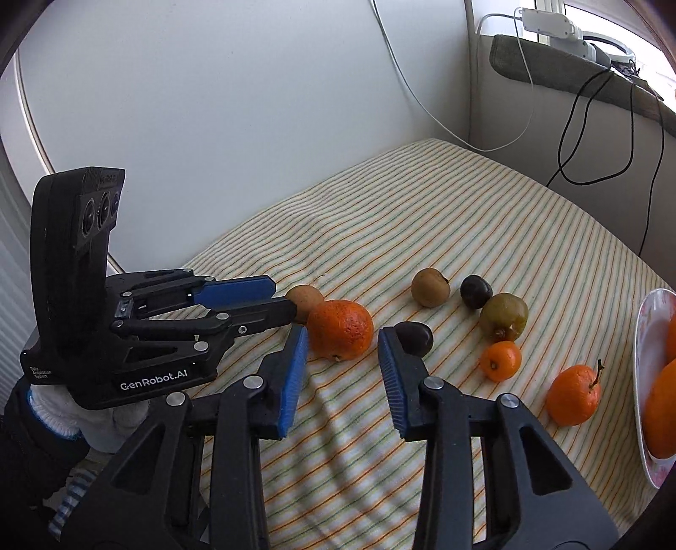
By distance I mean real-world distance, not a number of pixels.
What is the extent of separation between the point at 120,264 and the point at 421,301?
30.3 cm

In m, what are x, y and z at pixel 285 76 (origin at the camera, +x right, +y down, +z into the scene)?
(-0.057, -0.200, 0.212)

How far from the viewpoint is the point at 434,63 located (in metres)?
0.290

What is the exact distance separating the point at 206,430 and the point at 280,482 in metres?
0.082

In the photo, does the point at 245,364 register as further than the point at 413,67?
No

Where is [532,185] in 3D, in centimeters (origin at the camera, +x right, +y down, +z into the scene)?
(23.6, -10.1, 24.1)

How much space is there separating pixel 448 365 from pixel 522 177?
0.876 ft

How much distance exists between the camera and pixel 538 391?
112 millimetres

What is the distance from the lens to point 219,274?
0.227 m

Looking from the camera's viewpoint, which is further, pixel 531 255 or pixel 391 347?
pixel 531 255

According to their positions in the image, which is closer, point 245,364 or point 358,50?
point 245,364

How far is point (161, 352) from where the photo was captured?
91 mm

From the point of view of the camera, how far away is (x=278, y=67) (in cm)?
20.1

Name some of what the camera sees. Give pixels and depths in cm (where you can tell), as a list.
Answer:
- dark plum (416, 336): 13.7 cm
- plate (647, 330)

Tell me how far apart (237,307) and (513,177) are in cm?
33.1

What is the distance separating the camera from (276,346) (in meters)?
0.167

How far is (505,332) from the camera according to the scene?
12.9 centimetres

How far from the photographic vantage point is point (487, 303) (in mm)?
146
